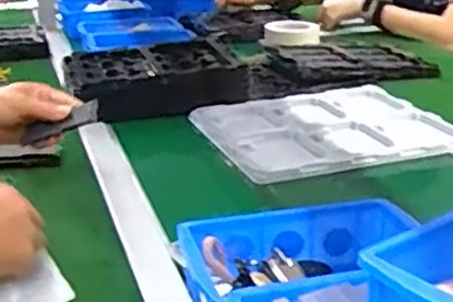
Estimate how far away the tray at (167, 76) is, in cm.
122.7
